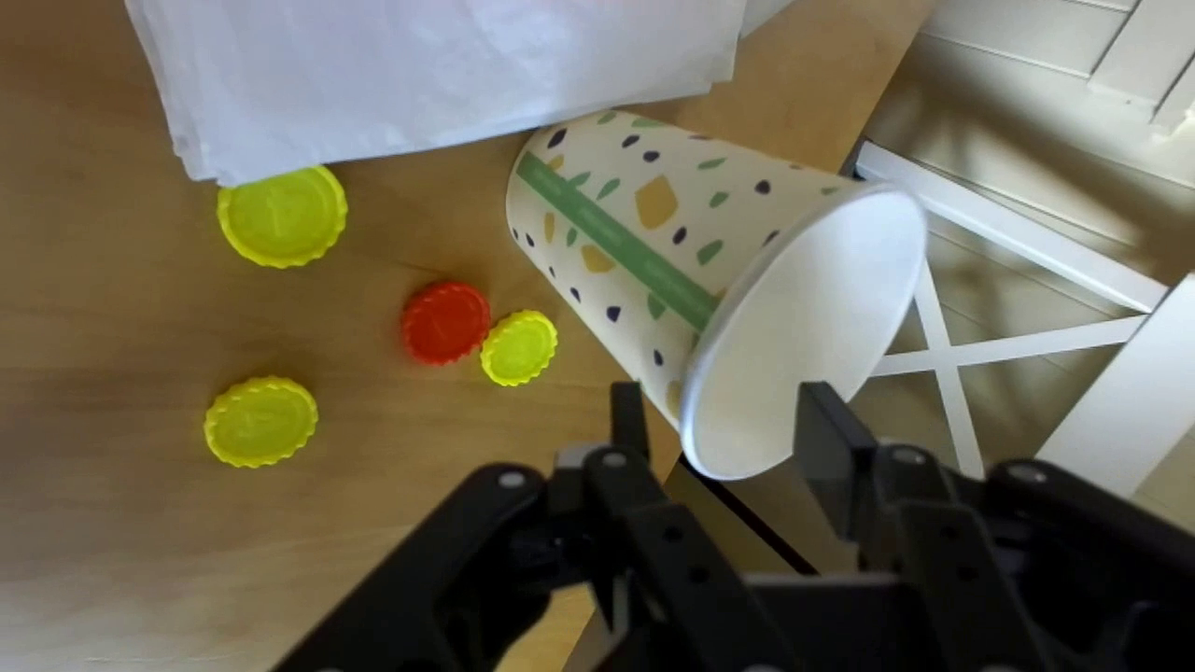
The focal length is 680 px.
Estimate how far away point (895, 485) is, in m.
0.117
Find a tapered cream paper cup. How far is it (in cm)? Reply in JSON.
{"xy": [732, 259], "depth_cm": 15.2}
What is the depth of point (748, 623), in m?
0.077
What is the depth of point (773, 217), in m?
0.153
